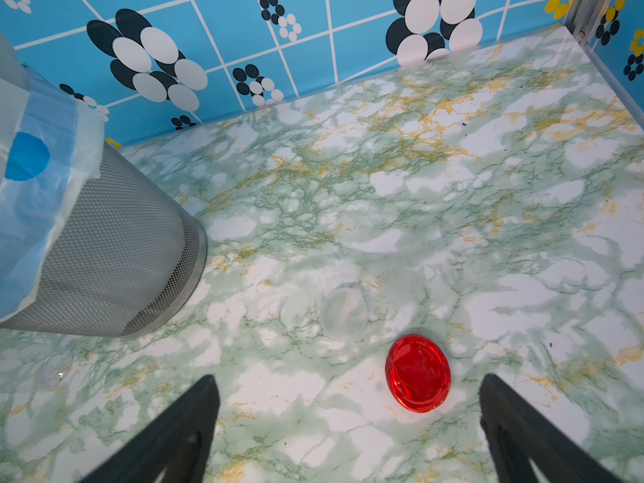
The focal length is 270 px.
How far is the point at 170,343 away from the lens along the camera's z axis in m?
0.365

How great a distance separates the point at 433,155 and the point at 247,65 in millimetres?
375

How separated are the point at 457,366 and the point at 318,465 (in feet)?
0.524

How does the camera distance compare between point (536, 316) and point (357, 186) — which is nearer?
point (536, 316)

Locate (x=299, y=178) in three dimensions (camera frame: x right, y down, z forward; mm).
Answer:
(-32, -93, 426)

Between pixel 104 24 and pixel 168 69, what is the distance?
0.095 meters

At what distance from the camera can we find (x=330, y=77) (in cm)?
51.9

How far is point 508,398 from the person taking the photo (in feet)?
0.252

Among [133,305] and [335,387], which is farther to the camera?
[133,305]

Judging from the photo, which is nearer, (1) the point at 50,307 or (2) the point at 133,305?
(1) the point at 50,307

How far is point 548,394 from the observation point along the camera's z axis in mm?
229

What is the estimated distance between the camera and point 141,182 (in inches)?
12.83

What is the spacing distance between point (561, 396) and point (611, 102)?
0.365m

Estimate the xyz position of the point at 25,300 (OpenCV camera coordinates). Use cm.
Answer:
(-22.0, 4.1, 22.0)

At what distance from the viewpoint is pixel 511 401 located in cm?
7.6

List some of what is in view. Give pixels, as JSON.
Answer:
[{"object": "mesh bin", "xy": [108, 258]}]

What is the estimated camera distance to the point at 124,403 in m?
0.347

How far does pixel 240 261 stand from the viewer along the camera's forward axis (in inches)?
15.32
